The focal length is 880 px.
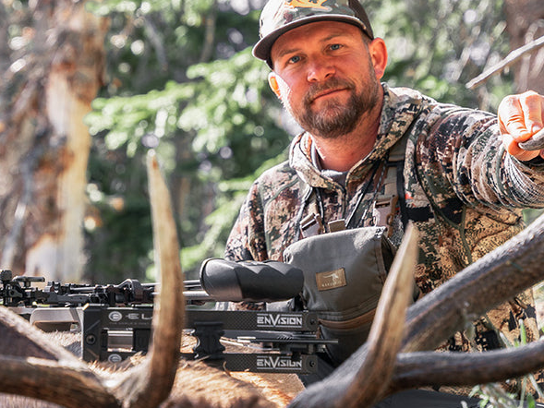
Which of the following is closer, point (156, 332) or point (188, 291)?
point (156, 332)

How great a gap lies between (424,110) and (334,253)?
1042 mm

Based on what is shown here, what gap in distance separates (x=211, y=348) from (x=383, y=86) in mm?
2096

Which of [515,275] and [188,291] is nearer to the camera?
[515,275]

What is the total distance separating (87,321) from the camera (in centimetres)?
292

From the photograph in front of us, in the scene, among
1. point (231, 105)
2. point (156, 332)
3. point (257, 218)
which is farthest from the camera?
point (231, 105)

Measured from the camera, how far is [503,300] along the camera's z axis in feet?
8.28

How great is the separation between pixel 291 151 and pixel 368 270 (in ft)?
4.39

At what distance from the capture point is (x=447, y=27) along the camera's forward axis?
10.2 meters

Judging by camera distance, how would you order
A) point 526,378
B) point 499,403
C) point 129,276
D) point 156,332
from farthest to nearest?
point 129,276, point 526,378, point 499,403, point 156,332

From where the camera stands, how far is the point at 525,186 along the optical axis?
3.50m

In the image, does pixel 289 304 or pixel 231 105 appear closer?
pixel 289 304

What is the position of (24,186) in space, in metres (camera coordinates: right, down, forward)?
(-2.83, -0.21, 10.16)

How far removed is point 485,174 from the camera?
3.79m

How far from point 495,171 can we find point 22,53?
9596mm

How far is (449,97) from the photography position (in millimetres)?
7845

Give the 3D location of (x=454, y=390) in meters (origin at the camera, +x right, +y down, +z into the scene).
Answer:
(0.80, 0.82, 3.87)

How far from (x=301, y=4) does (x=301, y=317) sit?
1934 millimetres

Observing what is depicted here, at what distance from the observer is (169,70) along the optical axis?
1182 centimetres

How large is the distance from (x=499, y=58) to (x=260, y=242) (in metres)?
5.37

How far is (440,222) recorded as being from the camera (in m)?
4.19

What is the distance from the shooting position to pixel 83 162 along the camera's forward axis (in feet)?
34.0

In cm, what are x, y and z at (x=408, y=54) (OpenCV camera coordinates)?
(192, -210, 1234)
